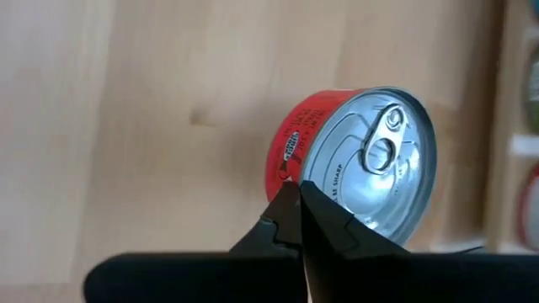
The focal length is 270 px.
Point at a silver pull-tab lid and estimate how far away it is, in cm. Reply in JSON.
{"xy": [392, 122], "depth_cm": 12.2}
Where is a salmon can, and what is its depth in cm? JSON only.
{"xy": [354, 142], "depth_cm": 11.7}
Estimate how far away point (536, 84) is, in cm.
19.9
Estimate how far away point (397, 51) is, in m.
0.215
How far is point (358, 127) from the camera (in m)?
0.117
